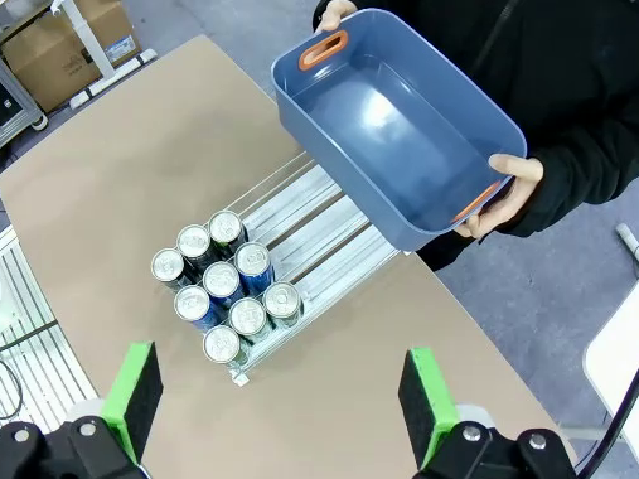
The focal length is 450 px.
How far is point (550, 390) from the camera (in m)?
1.46
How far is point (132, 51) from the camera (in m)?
2.07
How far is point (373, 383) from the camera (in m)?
0.70
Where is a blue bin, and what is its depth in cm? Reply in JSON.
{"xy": [381, 109], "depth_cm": 59.8}
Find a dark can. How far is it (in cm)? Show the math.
Pixel: (227, 231)
Edge pixels: (213, 240), (244, 225)
Apparent size = √((244 - 213)² + (240 - 225)²) = 34 px
Actual size ≈ 5.1 cm
Distance from the camera = focal length · actual size / apparent size = 450 · 5.1 / 34 = 67.5 cm
